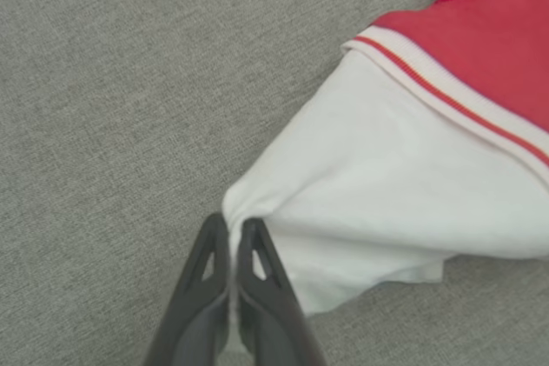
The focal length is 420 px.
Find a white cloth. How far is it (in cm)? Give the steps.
Location: (380, 190)
Edges: (316, 312), (467, 131)
Apparent size = √((467 − 316)² + (312 − 131)²) = 236 px
True size ≈ 7.8 cm
Depth = focal length × true size ÷ apparent size = 420 × 7.8 ÷ 236 = 13.9 cm
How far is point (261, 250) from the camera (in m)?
0.094
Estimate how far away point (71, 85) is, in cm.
19.3
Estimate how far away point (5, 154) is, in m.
0.186
